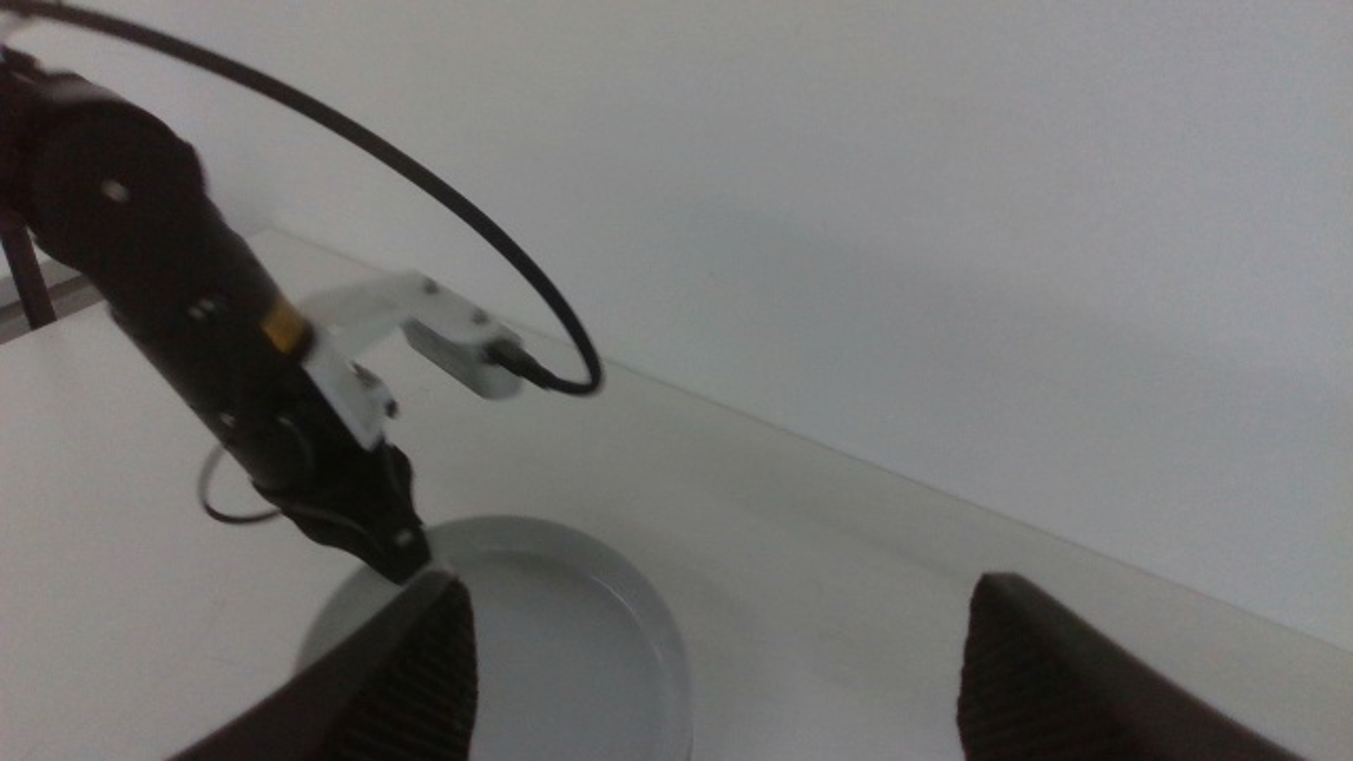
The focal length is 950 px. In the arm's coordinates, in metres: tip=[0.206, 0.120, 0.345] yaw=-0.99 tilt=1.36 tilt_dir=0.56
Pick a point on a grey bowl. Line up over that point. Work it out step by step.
Grey bowl: pixel (550, 635)
Going straight down, the gripper lands: below the image
Gap right in the image: about -0.054 m
Gap up in the image: about 0.290 m
Image right, in the arm's axes = (cos(yaw), sin(yaw)) = (cos(-0.99), sin(-0.99)) = (0.549, -0.836)
Image up, in the arm's axes = (-sin(yaw), cos(yaw)) = (0.836, 0.549)
Move = gap right * image right + gap up * image up = -0.054 * (0.549, -0.836) + 0.290 * (0.836, 0.549) = (0.213, 0.204) m
New position = tip + move = (0.206, 0.120) + (0.213, 0.204) = (0.419, 0.324) m
Distance to move = sqrt(0.213^2 + 0.204^2) = 0.295 m
Lined up before the move (within 0.02 m)? 0.295 >= 0.02, so no
